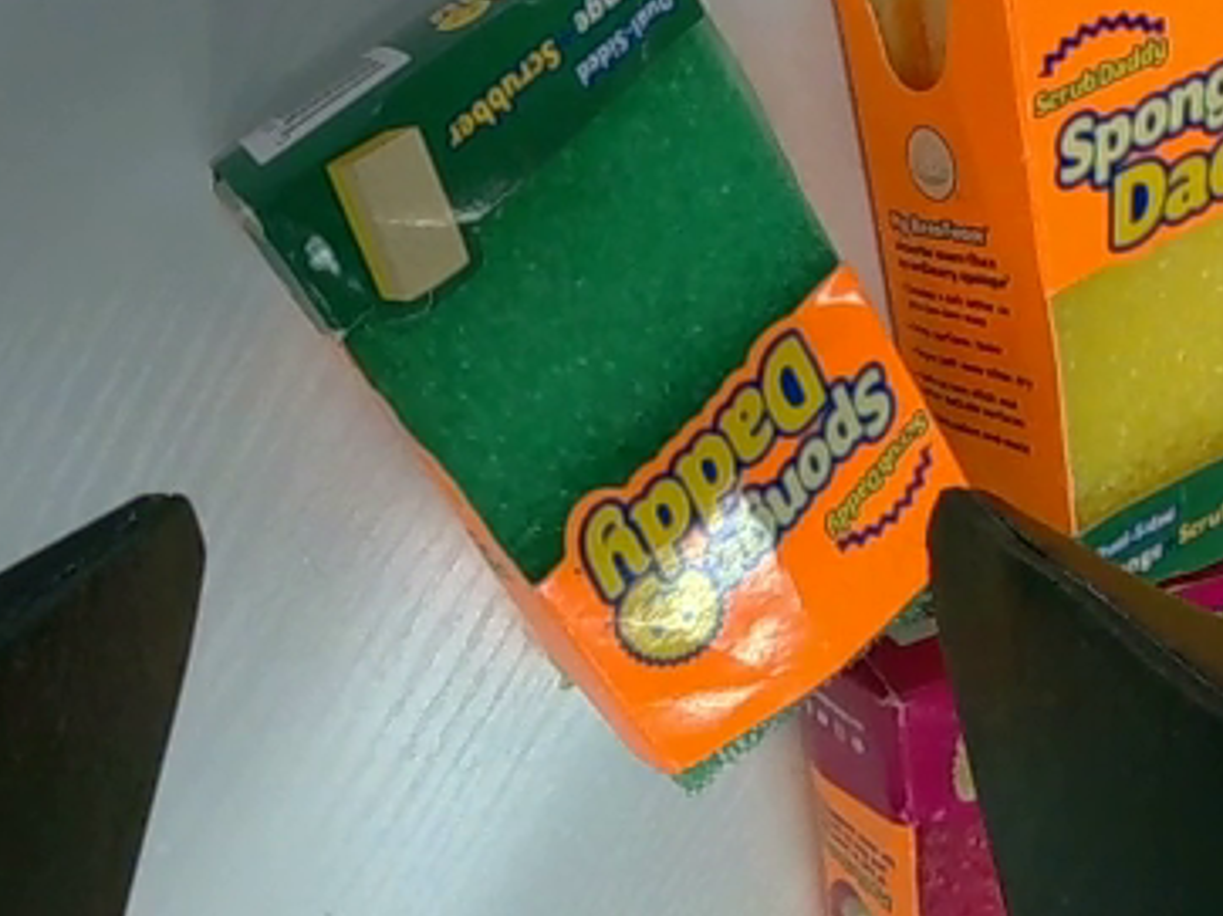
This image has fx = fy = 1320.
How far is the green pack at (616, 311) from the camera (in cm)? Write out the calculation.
Physical size ~ 12.0 cm
Edges: (414, 28), (857, 649)
Size in the image = sqrt((857 - 414)**2 + (649 - 28)**2) = 763 px
Depth = focal length * physical size / size in the image = 1320 * 12.0 / 763 = 20.8 cm
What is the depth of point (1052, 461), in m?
0.227
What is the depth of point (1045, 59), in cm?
20.5
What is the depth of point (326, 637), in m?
0.241
